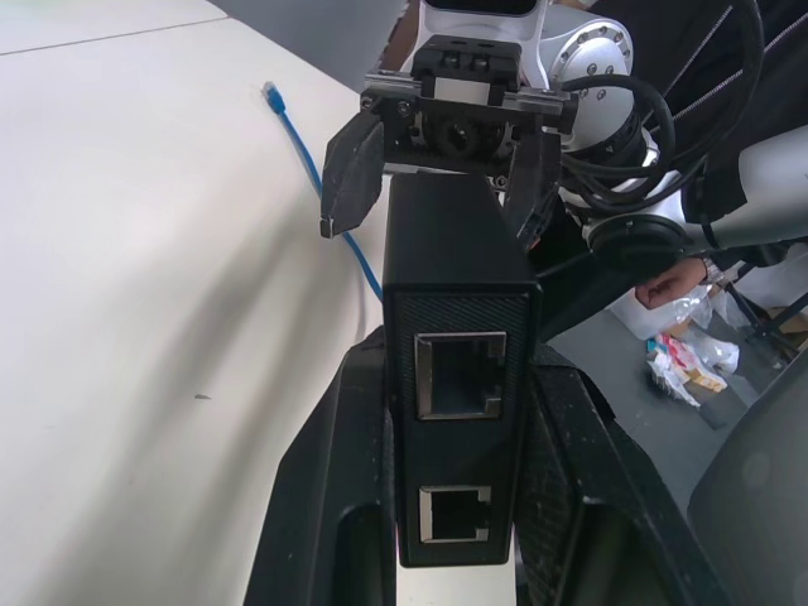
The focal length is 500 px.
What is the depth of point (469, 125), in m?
0.179
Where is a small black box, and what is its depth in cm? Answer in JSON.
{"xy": [461, 291], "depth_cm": 6.7}
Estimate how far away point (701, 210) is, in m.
0.318
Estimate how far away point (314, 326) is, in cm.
28.0
